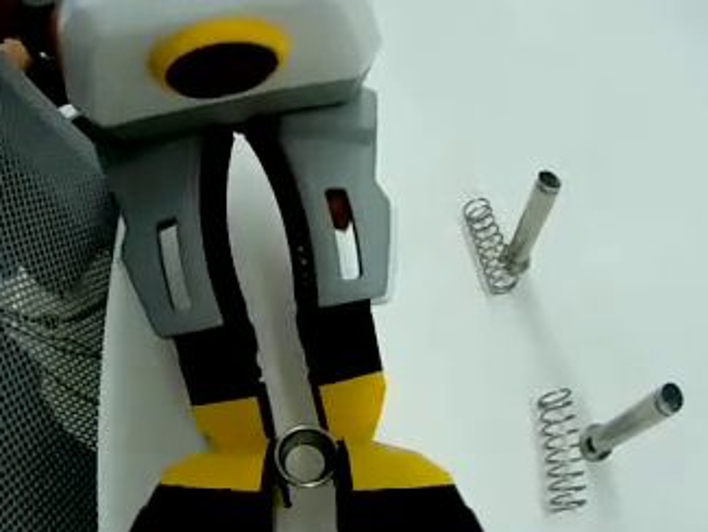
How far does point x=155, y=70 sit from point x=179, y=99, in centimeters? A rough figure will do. 2 centimeters
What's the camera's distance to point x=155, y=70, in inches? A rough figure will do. About 3 inches from the camera.
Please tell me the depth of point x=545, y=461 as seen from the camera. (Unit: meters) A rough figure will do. The depth is 0.17 meters.
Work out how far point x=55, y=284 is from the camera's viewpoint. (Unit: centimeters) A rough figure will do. That's 21 centimeters.
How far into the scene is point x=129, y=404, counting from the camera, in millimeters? I'd estimate 181 millimeters.
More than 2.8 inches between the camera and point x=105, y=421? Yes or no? Yes
